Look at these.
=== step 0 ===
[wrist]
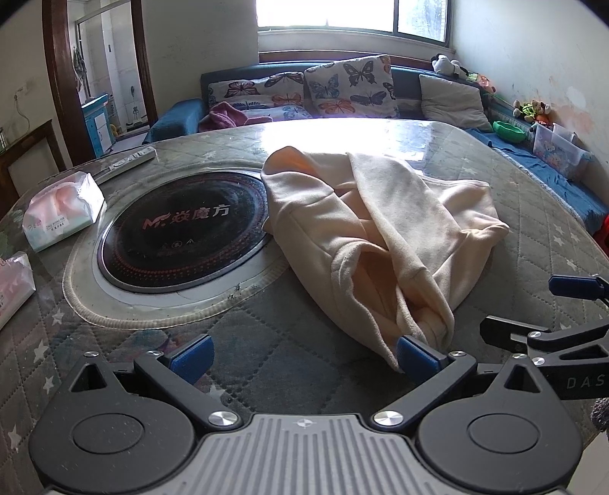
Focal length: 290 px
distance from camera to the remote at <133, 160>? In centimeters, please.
44.2 cm.

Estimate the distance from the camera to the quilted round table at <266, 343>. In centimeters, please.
19.0 cm.

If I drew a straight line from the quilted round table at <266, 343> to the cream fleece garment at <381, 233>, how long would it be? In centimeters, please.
12.2 cm.

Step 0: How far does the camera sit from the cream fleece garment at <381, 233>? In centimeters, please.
22.1 cm.

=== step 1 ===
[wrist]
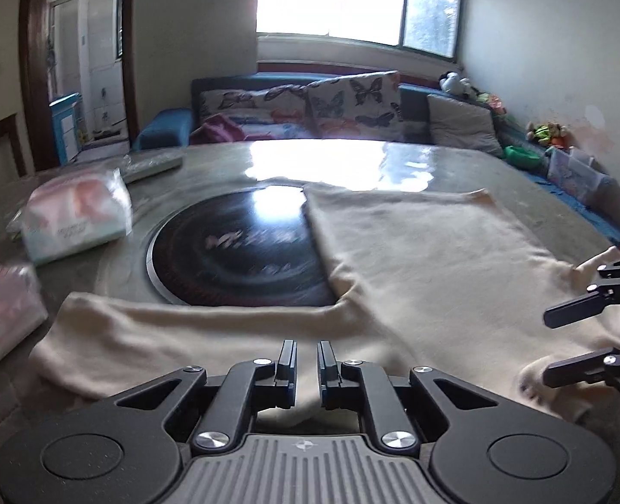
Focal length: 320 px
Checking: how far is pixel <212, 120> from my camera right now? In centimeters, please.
144.8 cm.

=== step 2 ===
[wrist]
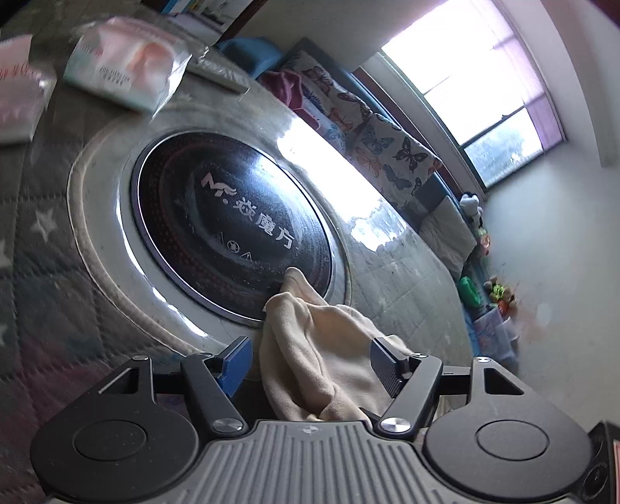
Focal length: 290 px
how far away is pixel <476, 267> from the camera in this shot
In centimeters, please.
230.2 cm.

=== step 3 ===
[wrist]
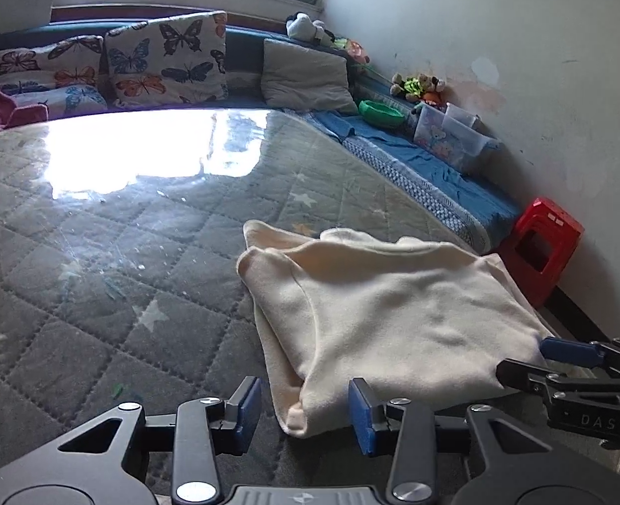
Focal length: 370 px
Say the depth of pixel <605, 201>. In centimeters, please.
140.0 cm.

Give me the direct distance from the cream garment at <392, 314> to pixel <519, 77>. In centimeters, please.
204.6 cm.

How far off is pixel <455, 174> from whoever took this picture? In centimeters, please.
172.6 cm.

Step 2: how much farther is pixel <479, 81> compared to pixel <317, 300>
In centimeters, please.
170.5 cm.

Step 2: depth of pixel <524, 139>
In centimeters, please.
228.2 cm.

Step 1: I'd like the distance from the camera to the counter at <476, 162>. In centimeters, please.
61.7 cm.

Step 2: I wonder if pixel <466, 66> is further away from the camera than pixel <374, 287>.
Yes.

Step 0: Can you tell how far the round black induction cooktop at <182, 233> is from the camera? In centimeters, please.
29.2 cm.

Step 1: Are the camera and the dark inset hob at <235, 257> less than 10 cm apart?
No.

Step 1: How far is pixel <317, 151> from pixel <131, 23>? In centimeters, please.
179.3 cm.

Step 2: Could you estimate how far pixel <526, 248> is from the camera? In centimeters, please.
212.4 cm.

